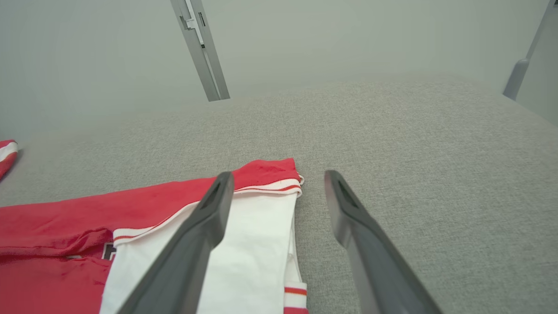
### Is point column 422, row 274 at a shallower depth than point column 153, row 225? (Y/N)
Y

### Between the white panel at column 252, row 245 and the garment at column 41, row 226, how far is it in cm? Leave out the unit.
24.2

### Estimate how far from the lens the garment at column 41, row 226 is. Measure in cm. Leave out the unit.
23.1

### Distance, point column 499, row 138 to point column 117, row 280 in cm? Leave out the unit.
40.1

### Distance of the white panel at column 252, row 245 from camera < 30 centimeters? (Y/N)
Y

### How far away does point column 499, row 138 sit from the point where this was shot in cm? Leave out the unit.
26.7

### Could you figure out which of point column 12, row 143 and point column 194, row 258 is farther away?
point column 12, row 143

### Calculate the distance from point column 194, row 258 to point column 12, row 143. Measure in cm. Leave out the unit.
63.5

